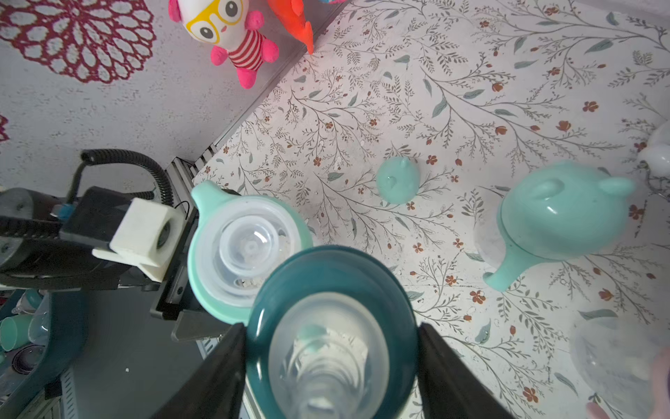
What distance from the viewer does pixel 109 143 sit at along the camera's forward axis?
1.683 feet

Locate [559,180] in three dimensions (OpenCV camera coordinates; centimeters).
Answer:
(15.6, -1.6, 16.1)

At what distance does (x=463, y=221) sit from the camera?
1.126 ft

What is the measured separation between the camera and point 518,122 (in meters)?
0.35

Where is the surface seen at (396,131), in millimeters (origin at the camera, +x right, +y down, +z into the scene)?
(116, -123, 420)

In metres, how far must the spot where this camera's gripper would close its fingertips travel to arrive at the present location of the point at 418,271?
0.28

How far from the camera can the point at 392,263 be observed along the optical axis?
36.2 cm

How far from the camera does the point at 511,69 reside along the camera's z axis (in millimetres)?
378

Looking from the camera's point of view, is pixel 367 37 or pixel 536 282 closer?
pixel 536 282

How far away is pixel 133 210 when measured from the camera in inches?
5.41

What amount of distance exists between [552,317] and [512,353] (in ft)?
0.21

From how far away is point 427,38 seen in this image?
44.9cm

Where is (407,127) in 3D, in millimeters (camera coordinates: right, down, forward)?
(132, -129, 414)

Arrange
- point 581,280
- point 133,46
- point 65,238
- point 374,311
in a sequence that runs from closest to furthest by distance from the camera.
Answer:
point 374,311
point 65,238
point 581,280
point 133,46

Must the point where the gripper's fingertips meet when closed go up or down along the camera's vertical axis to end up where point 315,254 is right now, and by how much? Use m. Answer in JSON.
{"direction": "up", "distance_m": 0.033}

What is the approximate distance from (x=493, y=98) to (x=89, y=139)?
2.543ft

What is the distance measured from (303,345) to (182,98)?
2.112 ft

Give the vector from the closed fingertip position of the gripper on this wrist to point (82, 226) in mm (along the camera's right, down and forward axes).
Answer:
(-141, -40, 36)

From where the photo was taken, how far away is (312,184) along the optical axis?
452mm

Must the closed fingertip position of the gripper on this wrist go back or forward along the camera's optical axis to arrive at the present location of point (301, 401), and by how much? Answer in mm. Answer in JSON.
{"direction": "back", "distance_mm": 23}

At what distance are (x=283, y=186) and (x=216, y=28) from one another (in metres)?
0.28

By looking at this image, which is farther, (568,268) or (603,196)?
(568,268)

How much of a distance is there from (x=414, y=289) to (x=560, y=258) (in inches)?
7.25

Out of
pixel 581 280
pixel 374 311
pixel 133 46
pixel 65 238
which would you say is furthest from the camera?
pixel 133 46

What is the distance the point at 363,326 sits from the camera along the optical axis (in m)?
0.08

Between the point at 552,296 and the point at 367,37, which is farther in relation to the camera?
the point at 367,37

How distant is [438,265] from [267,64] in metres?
0.54
